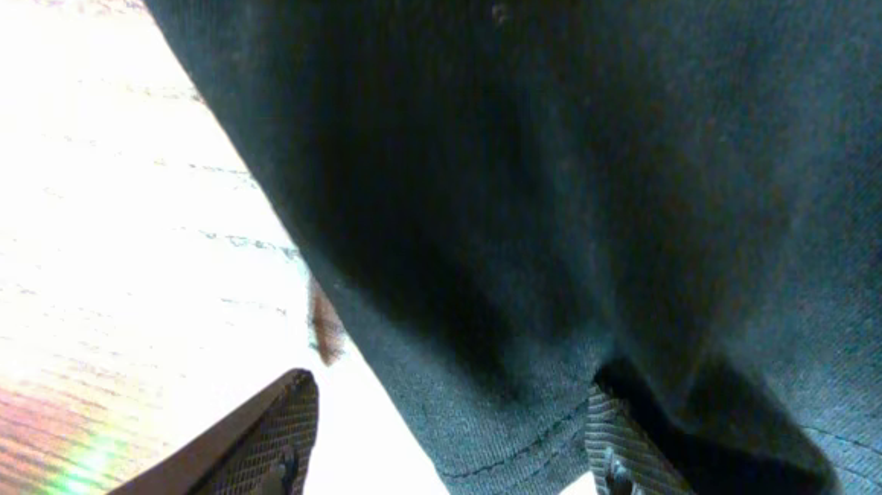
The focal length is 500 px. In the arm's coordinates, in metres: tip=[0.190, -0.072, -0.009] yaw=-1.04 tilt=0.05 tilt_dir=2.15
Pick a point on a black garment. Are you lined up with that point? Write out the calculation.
Black garment: pixel (588, 145)
Where the gripper would land: (452, 397)
Gap right in the picture ≈ 0.020 m
Gap up in the picture ≈ 0.051 m
Picture right, in the arm's axes = (cos(yaw), sin(yaw)) = (cos(-1.04), sin(-1.04)) = (0.506, -0.862)
Picture up, in the arm's axes = (-sin(yaw), cos(yaw)) = (0.862, 0.506)
Move = gap right × picture right + gap up × picture up = 0.020 × (0.506, -0.862) + 0.051 × (0.862, 0.506) = (0.054, 0.009) m
Target = tip + move = (0.190, -0.072) + (0.054, 0.009) = (0.244, -0.063) m
Distance to move = √(0.054² + 0.009²) = 0.055 m
Lined up (within 0.02 m)? 0.055 ≥ 0.02, so no
